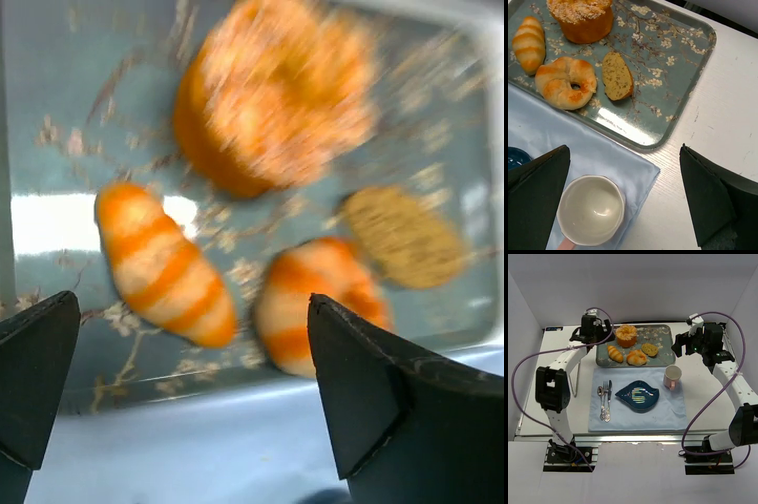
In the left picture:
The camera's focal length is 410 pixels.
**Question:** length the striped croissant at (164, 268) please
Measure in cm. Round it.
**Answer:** ~13 cm

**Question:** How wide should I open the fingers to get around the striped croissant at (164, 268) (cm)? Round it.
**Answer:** ~6 cm

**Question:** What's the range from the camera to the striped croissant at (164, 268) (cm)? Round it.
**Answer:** ~25 cm

